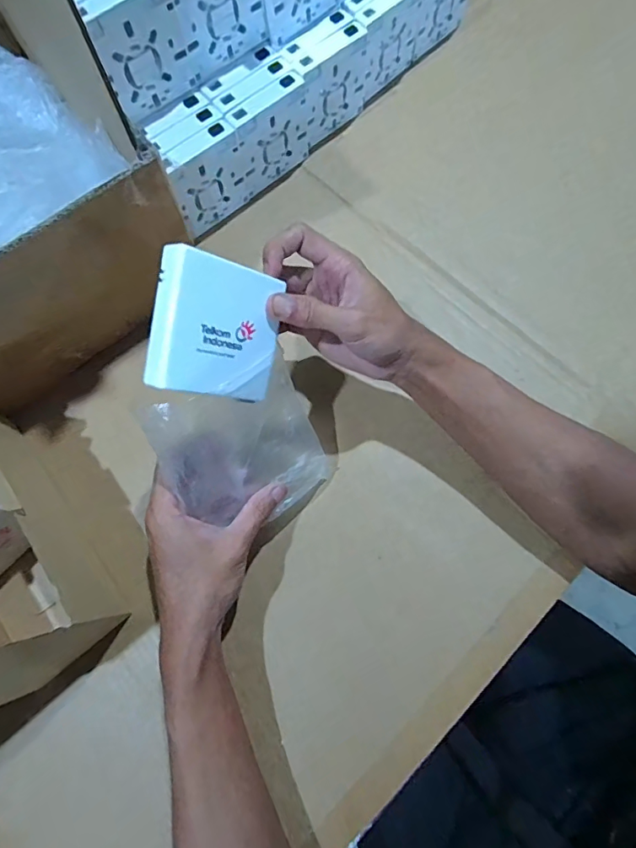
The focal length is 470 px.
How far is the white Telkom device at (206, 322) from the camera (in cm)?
31.3
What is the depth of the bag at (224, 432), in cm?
36.0
